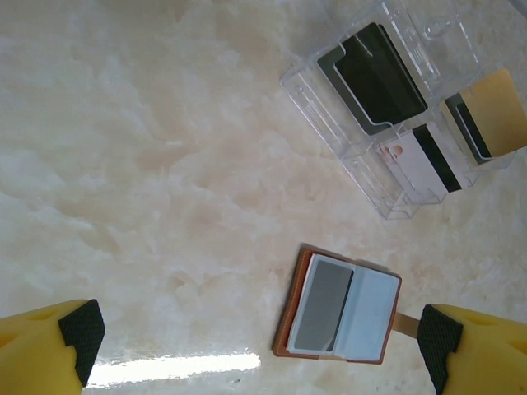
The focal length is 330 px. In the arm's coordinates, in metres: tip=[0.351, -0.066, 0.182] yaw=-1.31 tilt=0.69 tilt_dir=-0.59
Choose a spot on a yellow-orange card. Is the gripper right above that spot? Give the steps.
Yellow-orange card: pixel (494, 111)
Going straight down, the gripper lands at: (139, 241)
Gap right in the image ≈ 0.285 m
Gap up in the image ≈ 0.110 m
Image right, in the arm's axes = (cos(yaw), sin(yaw)) = (cos(-1.31), sin(-1.31)) = (0.258, -0.966)
Image up, in the arm's axes = (-sin(yaw), cos(yaw)) = (0.966, 0.258)
Move = gap right · image right + gap up · image up = 0.285 · (0.258, -0.966) + 0.110 · (0.966, 0.258) = (0.180, -0.247) m
Goal = tip + move = (0.351, -0.066) + (0.180, -0.247) = (0.531, -0.313) m
Distance to move = √(0.180² + (-0.247)²) = 0.306 m
Lined up (within 0.02 m)? 0.306 ≥ 0.02, so no
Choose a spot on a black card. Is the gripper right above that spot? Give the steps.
Black card: pixel (375, 78)
Going straight down, the gripper lands at: (139, 241)
Gap right in the image ≈ 0.177 m
Gap up in the image ≈ 0.132 m
Image right, in the arm's axes = (cos(yaw), sin(yaw)) = (cos(-1.31), sin(-1.31)) = (0.258, -0.966)
Image up, in the arm's axes = (-sin(yaw), cos(yaw)) = (0.966, 0.258)
Move = gap right · image right + gap up · image up = 0.177 · (0.258, -0.966) + 0.132 · (0.966, 0.258) = (0.173, -0.137) m
Goal = tip + move = (0.351, -0.066) + (0.173, -0.137) = (0.524, -0.203) m
Distance to move = √(0.173² + (-0.137)²) = 0.221 m
Lined up (within 0.02 m)? 0.221 ≥ 0.02, so no
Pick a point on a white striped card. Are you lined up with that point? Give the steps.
White striped card: pixel (424, 160)
Going straight down, the gripper lands at: (139, 241)
Gap right in the image ≈ 0.253 m
Gap up in the image ≈ 0.067 m
Image right, in the arm's axes = (cos(yaw), sin(yaw)) = (cos(-1.31), sin(-1.31)) = (0.258, -0.966)
Image up, in the arm's axes = (-sin(yaw), cos(yaw)) = (0.966, 0.258)
Move = gap right · image right + gap up · image up = 0.253 · (0.258, -0.966) + 0.067 · (0.966, 0.258) = (0.130, -0.227) m
Goal = tip + move = (0.351, -0.066) + (0.130, -0.227) = (0.481, -0.293) m
Distance to move = √(0.130² + (-0.227)²) = 0.262 m
Lined up (within 0.02 m)? 0.262 ≥ 0.02, so no
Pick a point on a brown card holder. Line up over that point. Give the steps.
Brown card holder: pixel (338, 304)
Going straight down, the gripper lands at: (139, 241)
Gap right in the image ≈ 0.188 m
Gap up in the image ≈ -0.077 m
Image right, in the arm's axes = (cos(yaw), sin(yaw)) = (cos(-1.31), sin(-1.31)) = (0.258, -0.966)
Image up, in the arm's axes = (-sin(yaw), cos(yaw)) = (0.966, 0.258)
Move = gap right · image right + gap up · image up = 0.188 · (0.258, -0.966) + (-0.077) · (0.966, 0.258) = (-0.026, -0.201) m
Goal = tip + move = (0.351, -0.066) + (-0.026, -0.201) = (0.325, -0.267) m
Distance to move = √((-0.026)² + (-0.201)²) = 0.203 m
Already lined up (within 0.02 m)? 0.203 ≥ 0.02, so no
